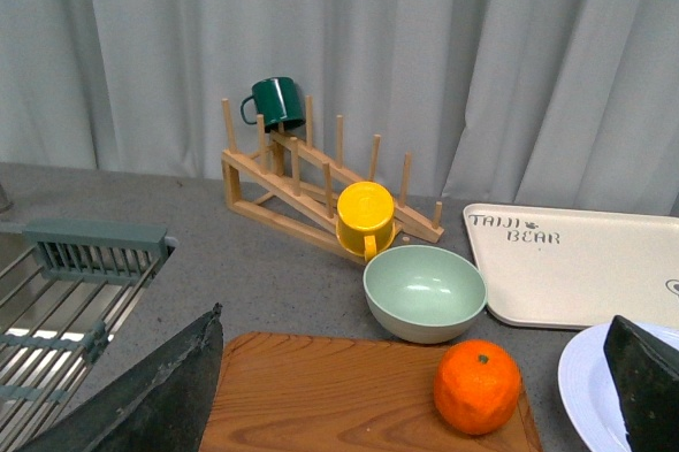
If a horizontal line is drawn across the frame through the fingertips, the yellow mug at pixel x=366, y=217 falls above it.
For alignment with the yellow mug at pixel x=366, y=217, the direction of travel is left.
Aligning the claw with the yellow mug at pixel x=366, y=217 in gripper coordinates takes 0.011 m left and 0.173 m down.
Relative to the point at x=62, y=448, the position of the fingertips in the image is higher.
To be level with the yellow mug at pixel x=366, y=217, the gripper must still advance 0.398 m.
